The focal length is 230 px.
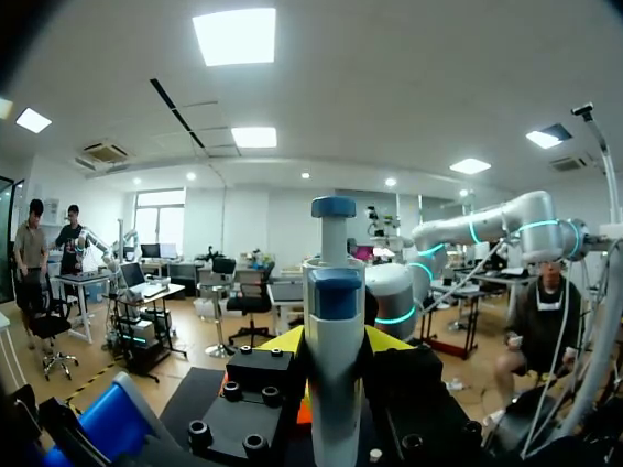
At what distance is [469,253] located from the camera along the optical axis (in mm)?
4455

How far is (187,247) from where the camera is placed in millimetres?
4914

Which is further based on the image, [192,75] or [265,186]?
[265,186]

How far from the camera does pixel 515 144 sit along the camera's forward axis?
2.29 metres

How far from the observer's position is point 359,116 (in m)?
2.48

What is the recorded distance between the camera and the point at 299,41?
4.345ft

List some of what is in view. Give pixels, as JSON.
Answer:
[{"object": "pipette", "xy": [332, 373]}]

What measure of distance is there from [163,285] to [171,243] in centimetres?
347.6

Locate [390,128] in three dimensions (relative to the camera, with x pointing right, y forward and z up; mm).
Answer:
(990, 2688, 1372)

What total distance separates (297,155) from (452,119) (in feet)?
8.18

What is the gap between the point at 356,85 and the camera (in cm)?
188.4

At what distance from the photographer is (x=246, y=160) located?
3658mm

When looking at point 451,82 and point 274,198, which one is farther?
point 274,198

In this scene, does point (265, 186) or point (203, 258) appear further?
point (265, 186)

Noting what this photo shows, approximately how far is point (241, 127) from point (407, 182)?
12.110 ft

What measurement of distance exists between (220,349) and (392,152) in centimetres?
370.2

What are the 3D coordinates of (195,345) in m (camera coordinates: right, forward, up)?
(-1.398, 2.288, -1.290)

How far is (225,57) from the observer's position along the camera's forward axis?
1.37 metres
